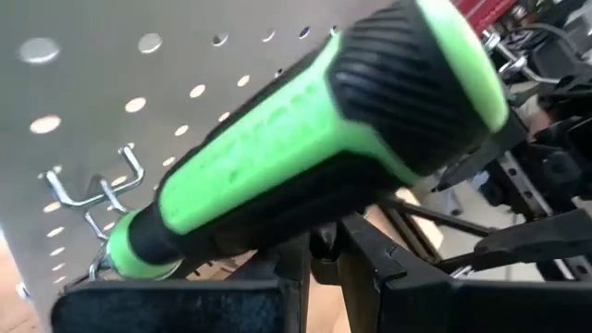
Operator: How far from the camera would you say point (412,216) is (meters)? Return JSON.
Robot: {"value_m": 0.802}
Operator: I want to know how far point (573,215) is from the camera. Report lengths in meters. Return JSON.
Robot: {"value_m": 0.200}
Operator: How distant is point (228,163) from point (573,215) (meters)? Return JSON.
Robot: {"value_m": 0.242}
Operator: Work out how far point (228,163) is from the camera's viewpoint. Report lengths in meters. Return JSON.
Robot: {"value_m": 0.072}
